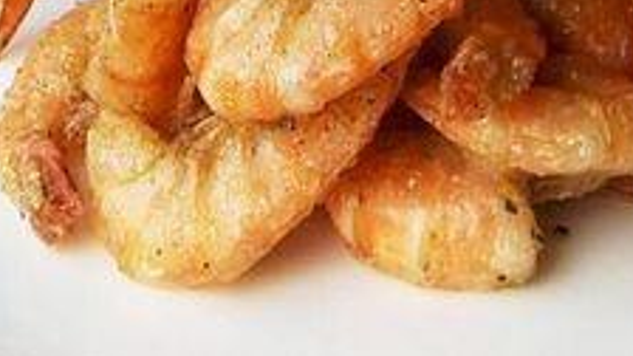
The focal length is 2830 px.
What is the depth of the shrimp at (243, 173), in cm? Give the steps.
Edge pixels: (85, 134), (402, 83)
True size ≈ 5.6 cm
Apparent size = sqrt((402 - 85)^2 + (134 - 83)^2) = 321 px
Distance = focal length * true size / apparent size = 2830 * 5.6 / 321 = 49.4 cm
